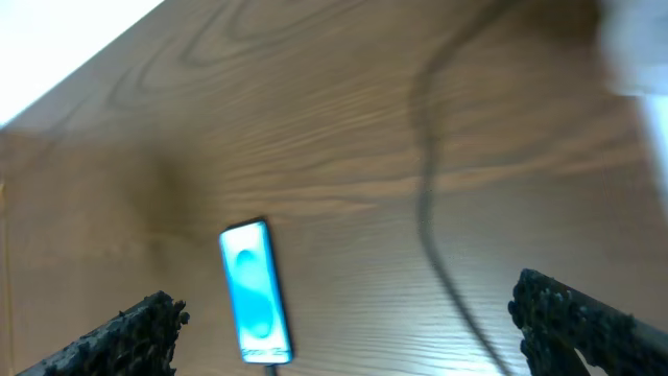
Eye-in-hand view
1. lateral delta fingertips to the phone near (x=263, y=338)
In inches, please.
3.0 inches to the left.
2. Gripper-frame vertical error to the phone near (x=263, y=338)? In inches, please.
9.5 inches down.
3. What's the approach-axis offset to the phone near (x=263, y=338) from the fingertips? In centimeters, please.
Approx. 20.1 centimeters.
